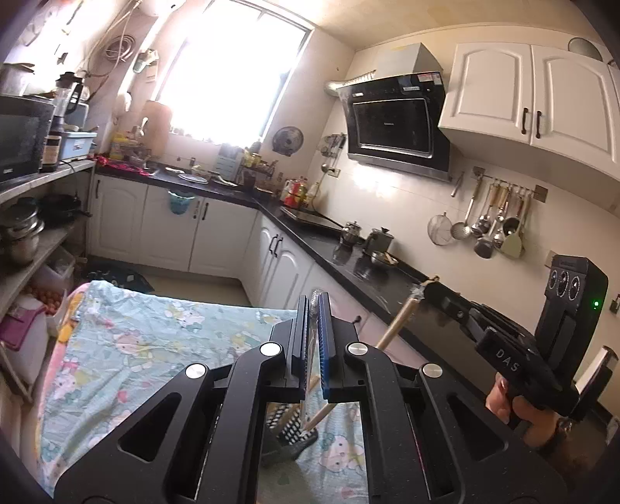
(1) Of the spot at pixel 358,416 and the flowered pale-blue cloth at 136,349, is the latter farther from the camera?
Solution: Nope
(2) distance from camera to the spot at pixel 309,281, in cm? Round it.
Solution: 106 centimetres
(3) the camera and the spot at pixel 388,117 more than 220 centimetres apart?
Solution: Nope
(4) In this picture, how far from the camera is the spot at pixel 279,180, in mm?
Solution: 2117 millimetres
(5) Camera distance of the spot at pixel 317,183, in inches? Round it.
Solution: 77 inches
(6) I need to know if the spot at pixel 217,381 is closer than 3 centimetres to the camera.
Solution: Nope
